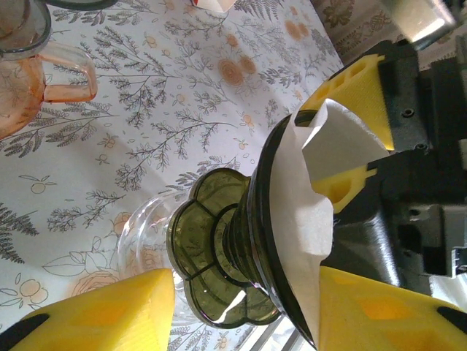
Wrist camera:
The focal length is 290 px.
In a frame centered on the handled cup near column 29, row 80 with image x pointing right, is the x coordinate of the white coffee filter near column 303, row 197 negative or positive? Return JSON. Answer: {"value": "positive"}
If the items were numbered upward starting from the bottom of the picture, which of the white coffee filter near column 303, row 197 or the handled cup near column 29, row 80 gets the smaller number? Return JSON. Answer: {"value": "the white coffee filter"}
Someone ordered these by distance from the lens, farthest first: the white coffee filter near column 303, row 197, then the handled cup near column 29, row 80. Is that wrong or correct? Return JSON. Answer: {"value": "wrong"}
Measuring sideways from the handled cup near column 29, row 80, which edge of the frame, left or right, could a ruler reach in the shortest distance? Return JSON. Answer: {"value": "left"}
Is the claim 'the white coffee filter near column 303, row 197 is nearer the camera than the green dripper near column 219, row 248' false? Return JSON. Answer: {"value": "no"}
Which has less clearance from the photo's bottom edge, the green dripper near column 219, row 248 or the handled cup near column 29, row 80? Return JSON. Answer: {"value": "the green dripper"}
